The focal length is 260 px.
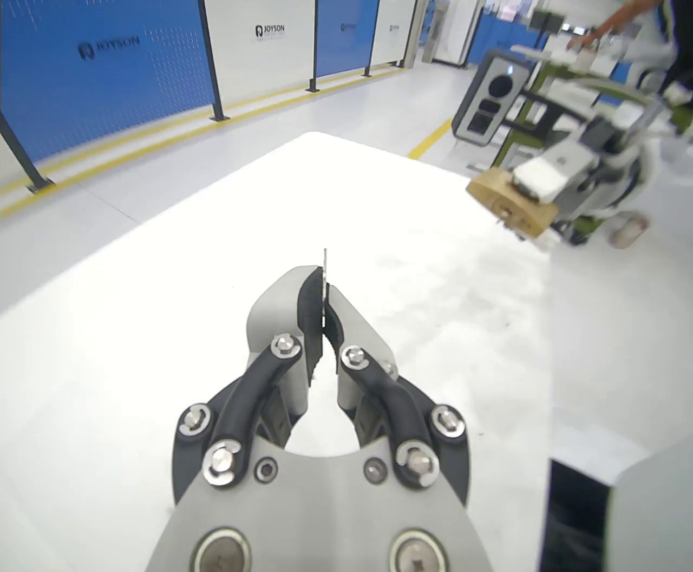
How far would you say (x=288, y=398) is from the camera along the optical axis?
8.9 centimetres

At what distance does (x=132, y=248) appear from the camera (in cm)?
36.2

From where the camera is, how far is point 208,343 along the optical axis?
11.11 inches

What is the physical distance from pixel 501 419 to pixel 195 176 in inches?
74.59

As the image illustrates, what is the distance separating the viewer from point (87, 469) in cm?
19.7

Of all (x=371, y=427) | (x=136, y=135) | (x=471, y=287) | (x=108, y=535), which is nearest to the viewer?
(x=371, y=427)

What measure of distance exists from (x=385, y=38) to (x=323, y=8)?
1535 millimetres

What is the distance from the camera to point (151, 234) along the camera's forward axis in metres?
0.383

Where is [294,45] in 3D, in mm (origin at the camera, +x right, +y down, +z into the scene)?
(-322, -2368, 2401)

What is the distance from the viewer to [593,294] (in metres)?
1.307

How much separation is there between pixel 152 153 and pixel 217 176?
0.548 metres

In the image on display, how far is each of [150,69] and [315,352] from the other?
240.0cm

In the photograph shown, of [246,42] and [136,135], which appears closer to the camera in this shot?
[136,135]

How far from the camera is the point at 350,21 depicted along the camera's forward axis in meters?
2.793

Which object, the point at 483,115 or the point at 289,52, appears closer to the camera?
the point at 483,115

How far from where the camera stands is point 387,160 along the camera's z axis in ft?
1.973

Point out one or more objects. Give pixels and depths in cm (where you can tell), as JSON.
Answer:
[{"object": "thin silver key", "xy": [325, 263]}, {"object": "padlock", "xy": [511, 200], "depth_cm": 12.8}]

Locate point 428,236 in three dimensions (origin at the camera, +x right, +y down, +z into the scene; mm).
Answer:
(169, -87, 434)
